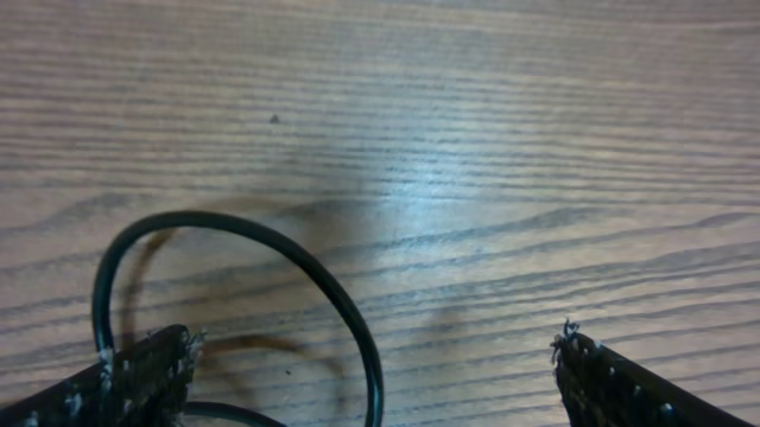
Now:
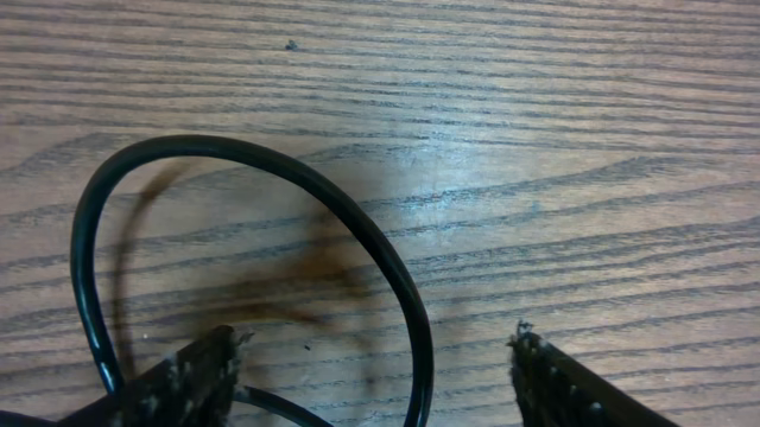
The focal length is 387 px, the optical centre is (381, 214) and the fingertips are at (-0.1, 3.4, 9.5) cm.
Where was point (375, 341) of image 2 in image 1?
[345, 366]
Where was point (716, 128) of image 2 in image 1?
[628, 183]
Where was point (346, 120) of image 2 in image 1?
[320, 180]
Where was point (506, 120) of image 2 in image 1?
[454, 178]
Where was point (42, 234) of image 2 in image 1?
[62, 279]
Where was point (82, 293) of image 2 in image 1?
[99, 331]
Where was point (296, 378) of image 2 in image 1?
[278, 399]
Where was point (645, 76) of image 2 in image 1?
[568, 141]
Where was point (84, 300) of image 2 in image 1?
[101, 337]
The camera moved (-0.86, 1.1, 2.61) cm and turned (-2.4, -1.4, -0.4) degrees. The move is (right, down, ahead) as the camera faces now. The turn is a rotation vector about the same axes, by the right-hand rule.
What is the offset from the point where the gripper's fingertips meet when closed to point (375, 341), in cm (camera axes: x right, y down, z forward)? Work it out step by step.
Match in image 1: (345, 366)
Lens distortion: small
With the camera's turn undone = (345, 366) rotated by (2.4, 1.4, 0.4) degrees = (354, 347)
Parallax in x = 354 − 375 = -21 px
Pixels from centre = 354 − 381 = -27 px
Depth = (focal length × move right − pixels from centre × move ahead) / parallax = (387 × (-0.86) − (-27) × 2.61) / (-21) = (-332.82 − (-70.47)) / (-21) = -262.35 / (-21) = 12.5 cm
Right of the camera = (x − centre x) × depth / focal length = (375 − 381) × 12.5 / 387 = -0.2 cm
Down from the camera = (y − centre y) × depth / focal length = (341 − 214) × 12.5 / 387 = 4.1 cm
Offset = (right, down, depth) − fingertips = (-0.2, 4.1, 12.5) − (-0.1, 3.4, 9.5) = (-0.1, 0.7, 3.0) cm
Would the fingertips close on that exact spot? no
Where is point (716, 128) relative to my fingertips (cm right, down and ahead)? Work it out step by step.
Match in image 1: (628, 183)
Lens distortion: small
With the camera's turn undone = (628, 183) rotated by (2.4, 1.4, 0.4) degrees = (643, 168)
Parallax in x = 643 − 716 = -73 px
Pixels from centre = 643 − 381 = 262 px
Depth = (focal length × move right − pixels from centre × move ahead) / parallax = (387 × (-0.86) − 262 × 2.61) / (-73) = (-332.82 − 683.82) / (-73) = -1016.64 / (-73) = 13.9 cm
Right of the camera ≈ 12.2 cm
Down from the camera ≈ -3.1 cm
Offset = (right, down, depth) − fingertips = (12.2, -3.1, 13.9) − (-0.1, 3.4, 9.5) = (12.3, -6.5, 4.4) cm
Would the fingertips close on that exact spot? no
